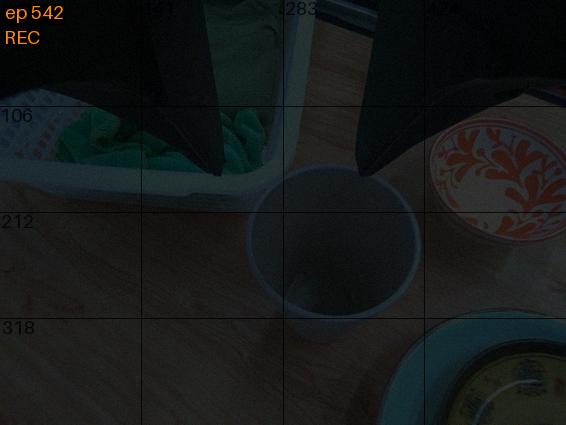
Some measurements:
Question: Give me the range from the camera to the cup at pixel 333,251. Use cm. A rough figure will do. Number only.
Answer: 29

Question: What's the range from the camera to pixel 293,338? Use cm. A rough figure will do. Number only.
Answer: 29

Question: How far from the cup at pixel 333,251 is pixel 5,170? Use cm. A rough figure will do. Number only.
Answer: 23

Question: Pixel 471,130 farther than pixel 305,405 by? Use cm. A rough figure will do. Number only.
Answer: 5

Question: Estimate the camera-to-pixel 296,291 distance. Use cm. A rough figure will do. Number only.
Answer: 31

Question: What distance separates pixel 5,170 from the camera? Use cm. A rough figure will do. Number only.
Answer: 25

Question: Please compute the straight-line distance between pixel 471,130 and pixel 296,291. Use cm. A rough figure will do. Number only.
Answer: 20

